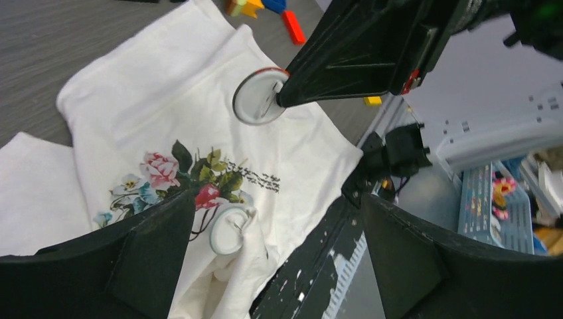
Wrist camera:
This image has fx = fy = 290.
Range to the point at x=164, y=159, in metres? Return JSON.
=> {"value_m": 0.391}
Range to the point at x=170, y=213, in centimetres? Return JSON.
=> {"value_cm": 11.6}
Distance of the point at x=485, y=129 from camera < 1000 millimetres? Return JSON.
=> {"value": true}
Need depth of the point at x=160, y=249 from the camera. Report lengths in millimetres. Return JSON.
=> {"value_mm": 107}
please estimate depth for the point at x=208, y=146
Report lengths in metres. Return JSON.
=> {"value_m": 0.433}
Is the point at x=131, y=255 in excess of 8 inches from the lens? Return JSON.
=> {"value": false}
